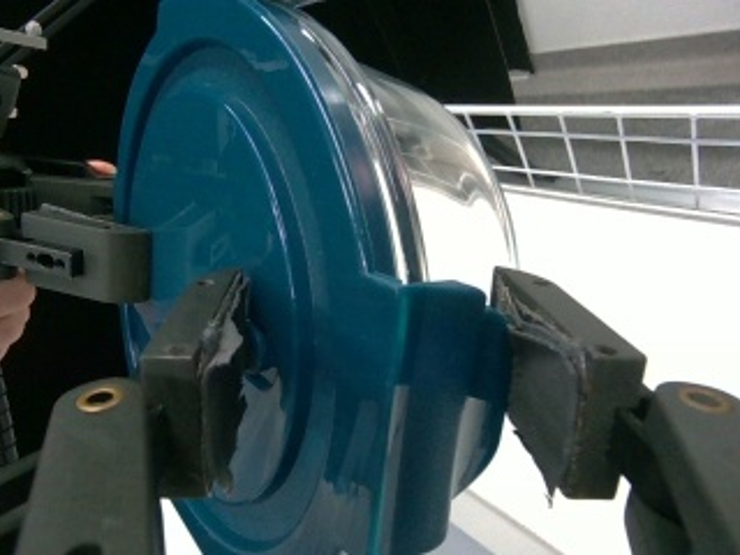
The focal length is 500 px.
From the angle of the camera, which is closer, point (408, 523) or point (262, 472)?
point (408, 523)

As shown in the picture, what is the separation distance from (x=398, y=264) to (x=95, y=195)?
17.9 centimetres

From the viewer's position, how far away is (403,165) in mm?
84

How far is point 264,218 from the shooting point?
0.304ft

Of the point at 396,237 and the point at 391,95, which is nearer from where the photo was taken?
the point at 396,237

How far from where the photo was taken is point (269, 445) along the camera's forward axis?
9.7 cm

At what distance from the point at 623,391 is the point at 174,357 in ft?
0.197

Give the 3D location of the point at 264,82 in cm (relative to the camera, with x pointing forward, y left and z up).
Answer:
(9.0, 1.9, 3.6)

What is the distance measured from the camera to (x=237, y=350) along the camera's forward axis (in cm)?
7.9

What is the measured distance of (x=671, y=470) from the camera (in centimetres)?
6.0

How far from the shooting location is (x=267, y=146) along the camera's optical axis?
9.2 cm

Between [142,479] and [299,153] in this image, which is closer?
[142,479]

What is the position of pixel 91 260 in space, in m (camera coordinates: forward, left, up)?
(0.144, 0.084, 0.005)

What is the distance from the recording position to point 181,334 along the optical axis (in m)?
0.070

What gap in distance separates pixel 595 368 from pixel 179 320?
0.059m

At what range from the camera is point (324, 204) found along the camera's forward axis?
3.15 inches

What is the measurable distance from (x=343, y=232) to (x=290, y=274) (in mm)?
15

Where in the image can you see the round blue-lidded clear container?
[299,287]
